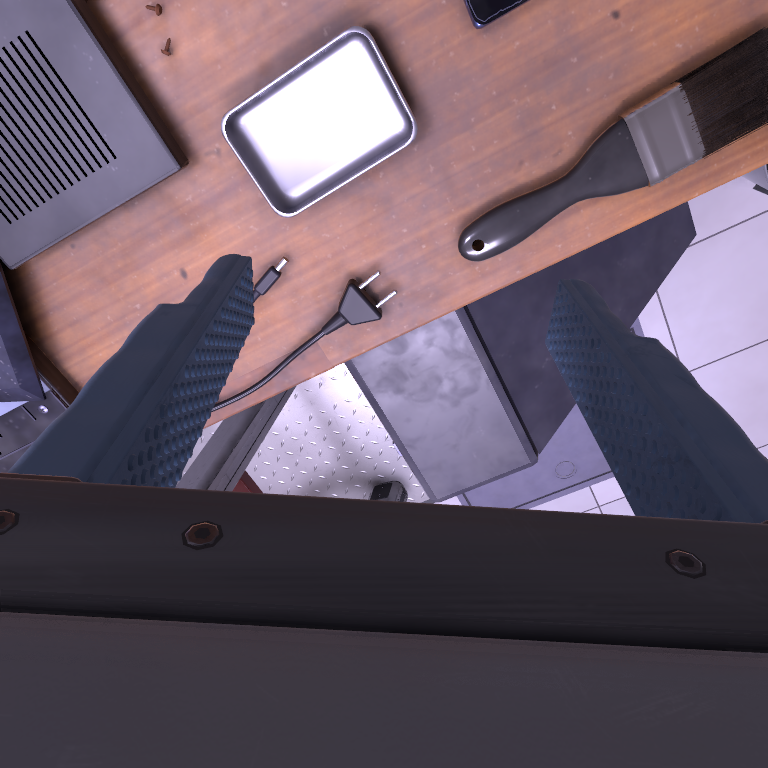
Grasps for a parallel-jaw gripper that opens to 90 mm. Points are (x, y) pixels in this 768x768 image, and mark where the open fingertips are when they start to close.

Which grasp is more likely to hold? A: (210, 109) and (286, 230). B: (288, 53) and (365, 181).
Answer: B

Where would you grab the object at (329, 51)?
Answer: [[281, 57], [357, 186]]

